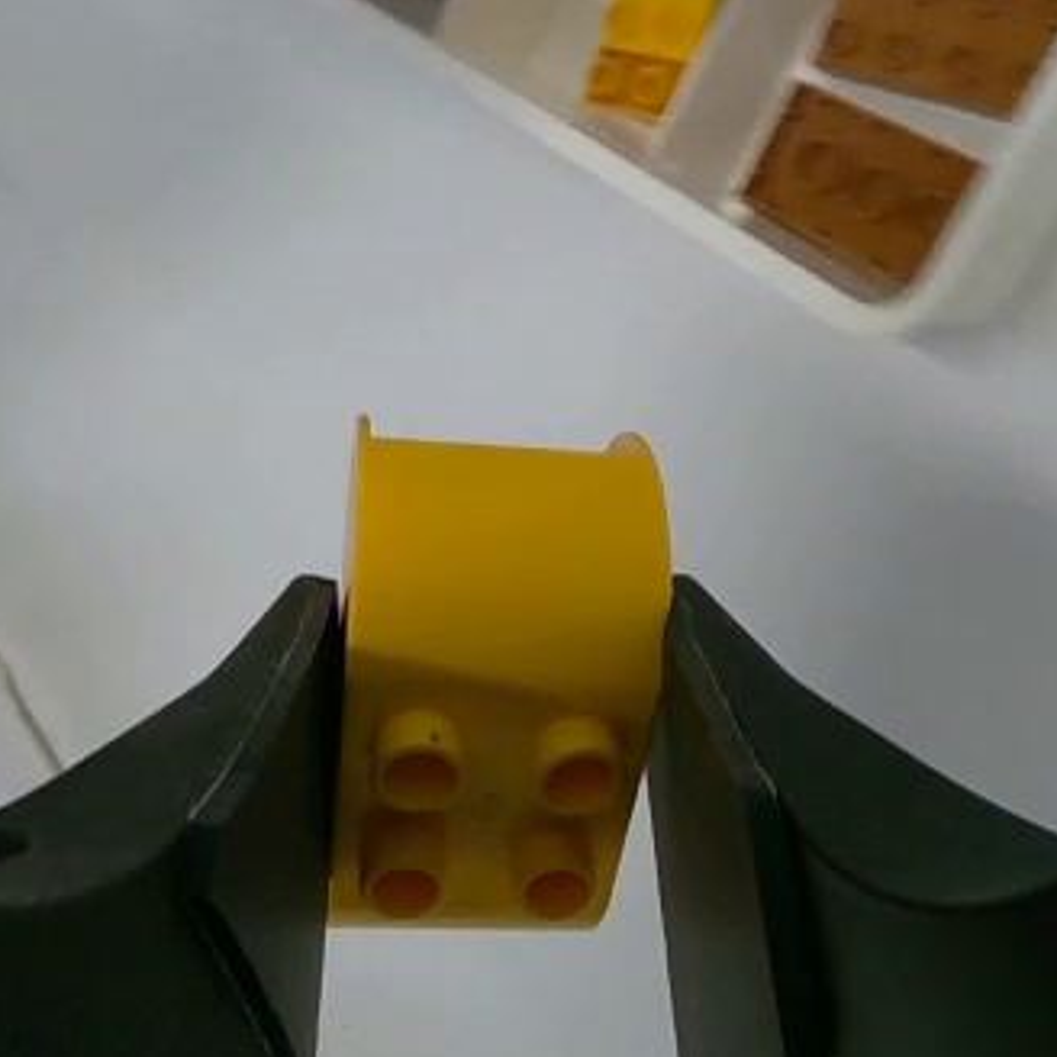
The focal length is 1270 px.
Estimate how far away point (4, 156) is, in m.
0.593
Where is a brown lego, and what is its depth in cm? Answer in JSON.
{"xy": [942, 27], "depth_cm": 28.4}
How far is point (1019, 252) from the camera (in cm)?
26.4
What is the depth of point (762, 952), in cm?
7.3
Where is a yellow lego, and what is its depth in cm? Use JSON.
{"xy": [507, 568], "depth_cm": 12.6}
